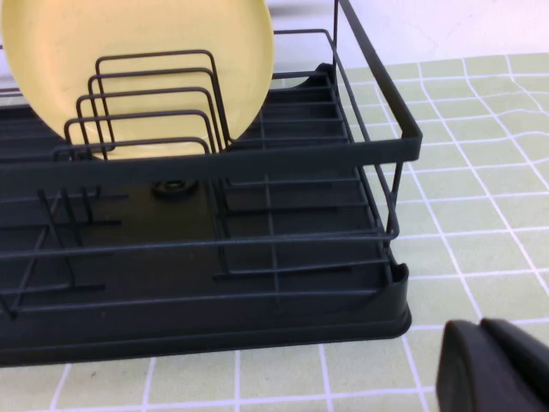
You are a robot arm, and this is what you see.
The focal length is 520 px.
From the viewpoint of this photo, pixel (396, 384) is 12.2 inches away.
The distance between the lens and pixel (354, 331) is 13.1 inches.
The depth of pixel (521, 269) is 15.0 inches.
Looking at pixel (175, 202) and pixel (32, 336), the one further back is pixel (175, 202).
